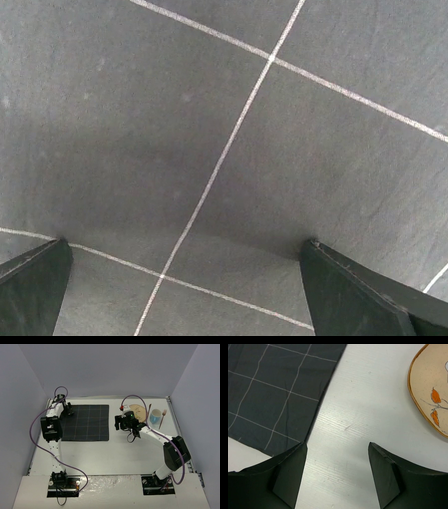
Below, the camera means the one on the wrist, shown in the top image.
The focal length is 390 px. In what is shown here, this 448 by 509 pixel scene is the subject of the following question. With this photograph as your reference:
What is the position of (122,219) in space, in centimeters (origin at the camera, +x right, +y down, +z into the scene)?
(-3.6, 1.9, 13.7)

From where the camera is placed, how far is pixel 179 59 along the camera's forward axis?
0.123 metres

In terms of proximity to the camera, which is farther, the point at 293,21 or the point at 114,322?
the point at 114,322

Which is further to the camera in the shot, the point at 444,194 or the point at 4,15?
the point at 444,194

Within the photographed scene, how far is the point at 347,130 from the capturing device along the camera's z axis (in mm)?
132

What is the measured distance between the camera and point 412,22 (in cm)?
12.4

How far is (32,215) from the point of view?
0.442 feet

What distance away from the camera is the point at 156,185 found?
0.134 meters

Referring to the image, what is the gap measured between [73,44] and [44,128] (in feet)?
0.094

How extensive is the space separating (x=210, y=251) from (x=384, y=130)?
7.3 centimetres

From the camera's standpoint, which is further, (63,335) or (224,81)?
(63,335)

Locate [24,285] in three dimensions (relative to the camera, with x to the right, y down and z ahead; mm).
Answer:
(-57, 34, 105)

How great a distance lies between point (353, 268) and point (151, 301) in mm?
79

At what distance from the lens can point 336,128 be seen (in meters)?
0.132

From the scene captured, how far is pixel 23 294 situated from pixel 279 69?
0.334 ft

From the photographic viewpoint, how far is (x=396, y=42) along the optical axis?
12.5 centimetres

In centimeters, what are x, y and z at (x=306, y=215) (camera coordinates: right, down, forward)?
(2.9, 1.7, 14.0)

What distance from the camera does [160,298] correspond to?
5.80 inches

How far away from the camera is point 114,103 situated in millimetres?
125

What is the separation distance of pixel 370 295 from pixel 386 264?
0.213 ft

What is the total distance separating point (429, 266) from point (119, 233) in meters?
0.117
